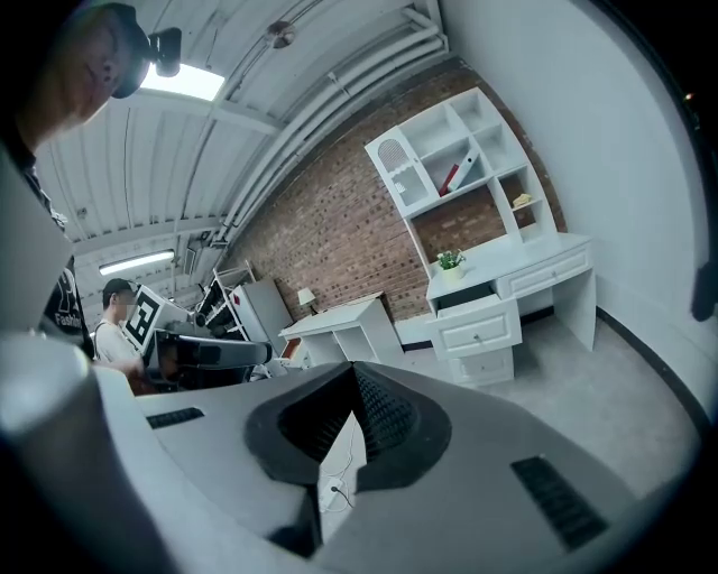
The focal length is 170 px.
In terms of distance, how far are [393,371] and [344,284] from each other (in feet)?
6.091

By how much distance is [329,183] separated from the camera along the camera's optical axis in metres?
1.680

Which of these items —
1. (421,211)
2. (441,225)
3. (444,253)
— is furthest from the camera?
(441,225)

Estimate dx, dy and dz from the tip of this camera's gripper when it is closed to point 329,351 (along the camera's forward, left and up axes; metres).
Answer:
(1.824, 0.304, -0.786)

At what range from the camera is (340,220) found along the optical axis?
1.747 metres

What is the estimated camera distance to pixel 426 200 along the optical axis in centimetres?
105.1

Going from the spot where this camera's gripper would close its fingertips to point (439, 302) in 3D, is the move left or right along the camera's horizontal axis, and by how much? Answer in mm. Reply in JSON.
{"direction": "right", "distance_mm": 601}

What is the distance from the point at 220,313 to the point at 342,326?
2.447m

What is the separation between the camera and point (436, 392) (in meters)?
0.063

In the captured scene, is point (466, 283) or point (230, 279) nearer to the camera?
point (466, 283)

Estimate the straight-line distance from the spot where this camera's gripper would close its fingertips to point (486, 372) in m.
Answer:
1.253

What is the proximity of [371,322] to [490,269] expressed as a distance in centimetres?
95.7

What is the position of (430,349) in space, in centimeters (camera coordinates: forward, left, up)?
(158.3, -76.8, -69.4)

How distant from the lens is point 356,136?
1399 millimetres

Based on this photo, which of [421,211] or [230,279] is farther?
[230,279]

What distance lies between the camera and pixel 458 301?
106.2 centimetres

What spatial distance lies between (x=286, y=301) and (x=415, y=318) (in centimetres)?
190.6

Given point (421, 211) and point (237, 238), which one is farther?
point (237, 238)

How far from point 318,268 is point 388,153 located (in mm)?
1458

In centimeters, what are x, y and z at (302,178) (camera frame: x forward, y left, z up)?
(181.3, 63.7, 124.2)

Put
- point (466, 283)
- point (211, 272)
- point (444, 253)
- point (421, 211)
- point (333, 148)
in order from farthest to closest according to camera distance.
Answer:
point (211, 272)
point (333, 148)
point (421, 211)
point (444, 253)
point (466, 283)

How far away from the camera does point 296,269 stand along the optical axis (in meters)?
2.237

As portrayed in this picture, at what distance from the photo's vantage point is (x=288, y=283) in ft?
7.842

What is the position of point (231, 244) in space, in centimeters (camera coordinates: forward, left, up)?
(294.0, 249.3, 74.0)

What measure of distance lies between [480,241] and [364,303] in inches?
45.93

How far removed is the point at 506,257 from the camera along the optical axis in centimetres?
83.7

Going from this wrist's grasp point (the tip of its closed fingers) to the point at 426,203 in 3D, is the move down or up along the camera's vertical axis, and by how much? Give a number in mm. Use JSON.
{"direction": "up", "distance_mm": 594}
